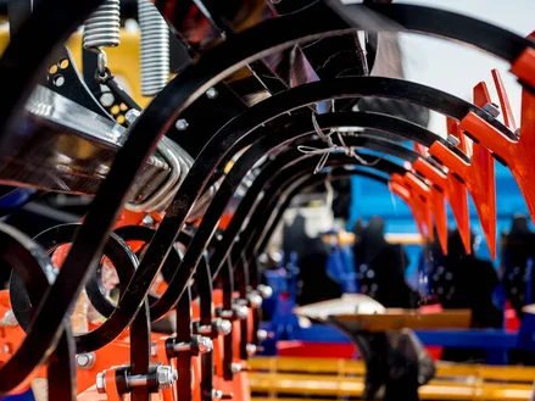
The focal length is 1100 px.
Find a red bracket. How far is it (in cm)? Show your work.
Location: (475, 173)
Opposite edges: (474, 87), (492, 257)
Span in the image = √((492 - 474)² + (257 - 87)²) = 171 px
Real span ≈ 29.7 cm
Depth = focal length × real span / span in the image = 1100 × 29.7 / 171 = 191.1 cm
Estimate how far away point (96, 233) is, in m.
1.332
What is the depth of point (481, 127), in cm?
164.2
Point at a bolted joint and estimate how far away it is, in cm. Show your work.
Location: (189, 346)
Opposite edges: (167, 349), (211, 344)
Span in the image = √((211 - 167)² + (349 - 344)²) = 44 px
Real span ≈ 7.8 cm
Depth = focal length × real span / span in the image = 1100 × 7.8 / 44 = 195.0 cm
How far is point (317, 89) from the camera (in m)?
1.758
